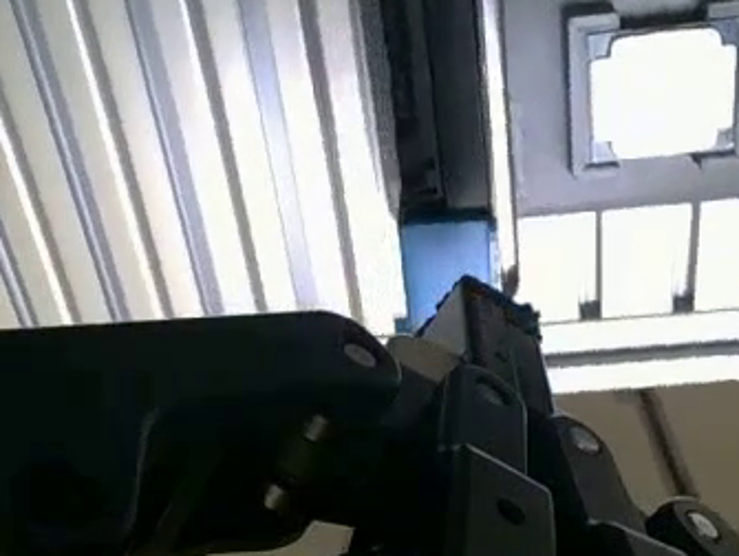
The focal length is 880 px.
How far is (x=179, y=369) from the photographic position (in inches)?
3.74

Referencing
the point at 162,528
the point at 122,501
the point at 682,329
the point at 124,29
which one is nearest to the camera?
the point at 122,501

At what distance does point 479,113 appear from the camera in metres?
0.176

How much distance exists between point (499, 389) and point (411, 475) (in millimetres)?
21

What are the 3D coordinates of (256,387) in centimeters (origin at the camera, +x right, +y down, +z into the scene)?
(-1.2, 1.2, 9.8)

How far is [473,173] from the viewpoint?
0.593 feet

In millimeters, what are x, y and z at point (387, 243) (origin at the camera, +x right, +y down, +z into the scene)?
(8, -13, 360)

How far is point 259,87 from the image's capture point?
0.336 m

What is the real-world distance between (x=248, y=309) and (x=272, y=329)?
28.2 centimetres

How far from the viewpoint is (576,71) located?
1.006ft

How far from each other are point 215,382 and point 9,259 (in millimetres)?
321

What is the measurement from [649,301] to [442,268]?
20.1cm

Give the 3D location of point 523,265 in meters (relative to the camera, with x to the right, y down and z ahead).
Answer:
(0.064, -0.005, 0.358)

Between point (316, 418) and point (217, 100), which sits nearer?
point (316, 418)

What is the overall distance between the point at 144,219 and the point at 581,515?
0.958 ft

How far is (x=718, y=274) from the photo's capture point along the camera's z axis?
1.153 feet

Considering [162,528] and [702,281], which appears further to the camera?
[702,281]

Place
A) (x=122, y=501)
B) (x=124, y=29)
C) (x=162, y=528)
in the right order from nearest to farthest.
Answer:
(x=122, y=501) → (x=162, y=528) → (x=124, y=29)

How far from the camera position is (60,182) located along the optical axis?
0.361 meters

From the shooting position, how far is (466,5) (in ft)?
0.548

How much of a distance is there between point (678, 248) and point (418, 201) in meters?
0.200

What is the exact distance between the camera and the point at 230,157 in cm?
35.0

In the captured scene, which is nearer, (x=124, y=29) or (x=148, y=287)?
(x=124, y=29)
